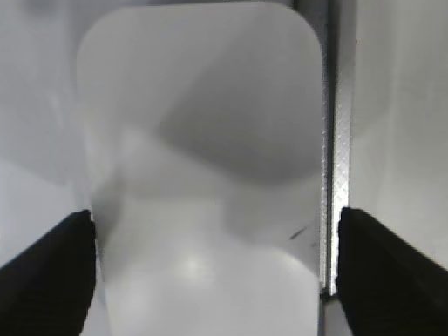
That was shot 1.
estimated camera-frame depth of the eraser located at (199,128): 11.0cm
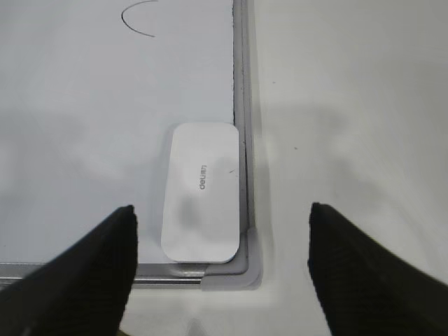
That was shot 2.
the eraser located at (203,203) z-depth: 27.3cm
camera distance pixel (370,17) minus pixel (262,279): 17.5cm
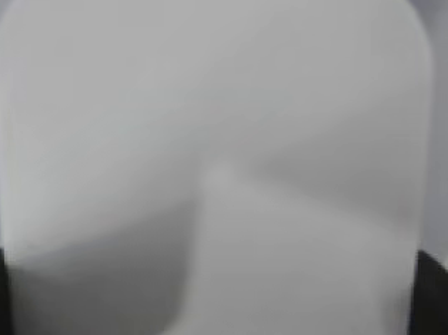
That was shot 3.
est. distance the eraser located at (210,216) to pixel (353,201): 2.1cm
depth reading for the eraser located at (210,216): 10.2cm
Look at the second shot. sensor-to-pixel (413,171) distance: 33.0cm
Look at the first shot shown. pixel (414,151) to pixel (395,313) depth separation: 6.3cm
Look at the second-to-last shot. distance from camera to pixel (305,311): 26.7cm
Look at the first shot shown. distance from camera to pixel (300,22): 10.5cm
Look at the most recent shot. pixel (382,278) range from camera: 10.5cm
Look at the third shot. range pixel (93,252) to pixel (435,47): 7.2cm
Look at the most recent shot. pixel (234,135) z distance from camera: 9.9cm
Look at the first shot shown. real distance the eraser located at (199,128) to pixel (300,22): 3.7cm
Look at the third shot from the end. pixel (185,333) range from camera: 13.1cm
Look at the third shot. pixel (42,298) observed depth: 10.7cm
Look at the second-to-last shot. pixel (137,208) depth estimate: 30.8cm
